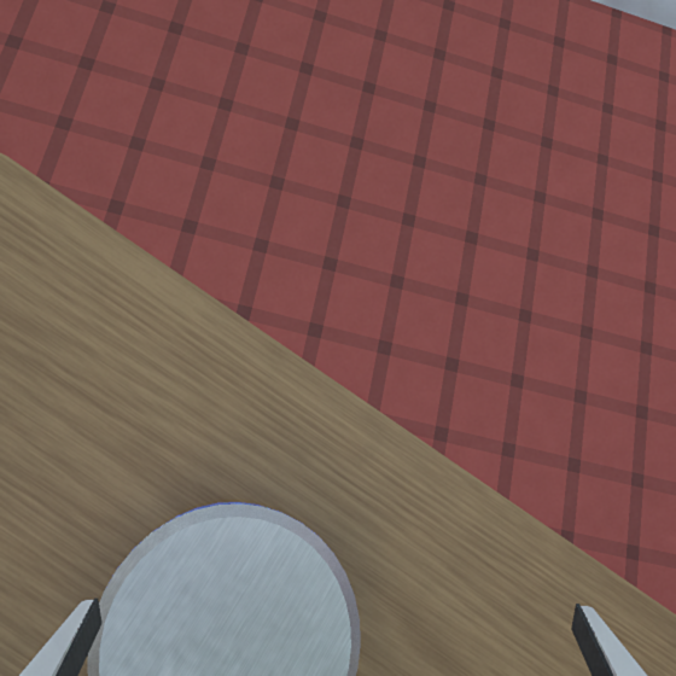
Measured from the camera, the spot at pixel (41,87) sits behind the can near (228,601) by 7 cm.
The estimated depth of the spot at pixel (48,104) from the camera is 26 cm.
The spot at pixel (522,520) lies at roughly 25 cm from the camera.
